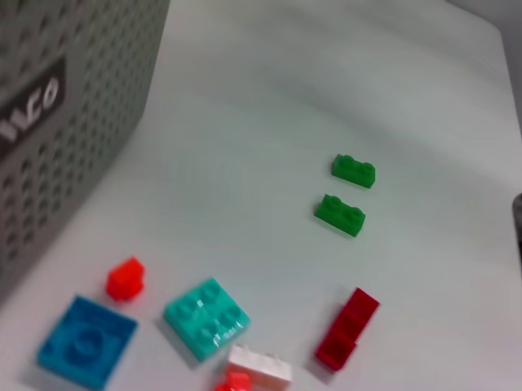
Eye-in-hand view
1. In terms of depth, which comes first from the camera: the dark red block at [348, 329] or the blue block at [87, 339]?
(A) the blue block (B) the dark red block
(A)
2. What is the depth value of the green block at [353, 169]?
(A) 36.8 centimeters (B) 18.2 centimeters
(A)
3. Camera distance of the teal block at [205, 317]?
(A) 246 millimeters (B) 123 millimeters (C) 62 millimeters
(A)
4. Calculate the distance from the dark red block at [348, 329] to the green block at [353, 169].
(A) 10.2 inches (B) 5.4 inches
(B)
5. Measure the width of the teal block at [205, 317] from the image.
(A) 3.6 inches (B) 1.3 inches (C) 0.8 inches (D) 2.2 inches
(B)
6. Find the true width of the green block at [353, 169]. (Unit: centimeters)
1.8 centimeters
